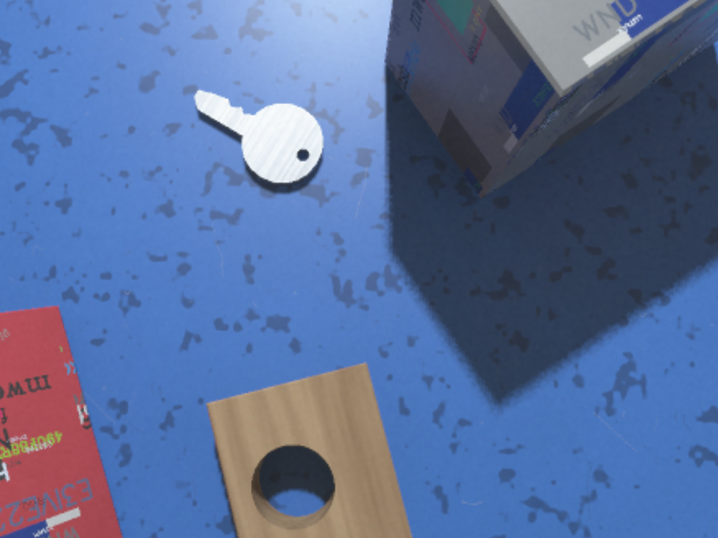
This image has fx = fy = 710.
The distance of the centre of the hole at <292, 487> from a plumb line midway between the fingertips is 2.4 cm.
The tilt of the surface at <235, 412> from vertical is 90°.
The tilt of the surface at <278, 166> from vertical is 90°.
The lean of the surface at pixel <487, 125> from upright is 0°.
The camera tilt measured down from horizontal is 81°.
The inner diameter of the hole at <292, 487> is 2.3 cm.
